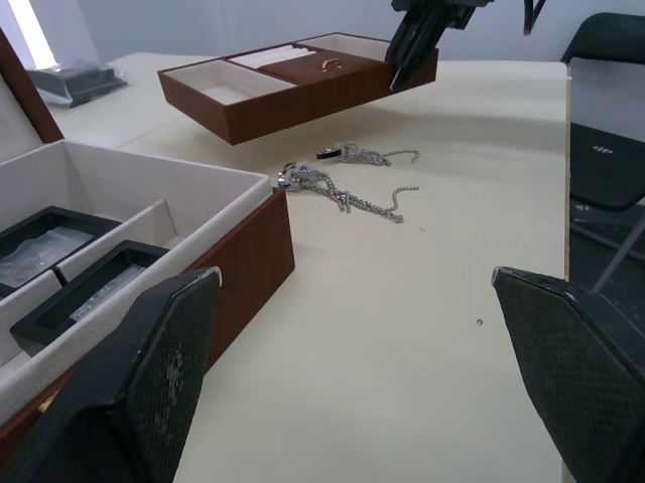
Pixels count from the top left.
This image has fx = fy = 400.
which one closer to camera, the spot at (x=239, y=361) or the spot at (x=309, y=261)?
spot at (x=239, y=361)
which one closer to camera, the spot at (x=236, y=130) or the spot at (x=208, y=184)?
spot at (x=208, y=184)
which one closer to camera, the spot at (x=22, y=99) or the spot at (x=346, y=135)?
spot at (x=22, y=99)
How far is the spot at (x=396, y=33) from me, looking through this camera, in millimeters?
338
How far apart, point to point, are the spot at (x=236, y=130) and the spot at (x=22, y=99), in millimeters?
135
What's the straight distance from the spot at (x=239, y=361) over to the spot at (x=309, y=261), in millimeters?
74
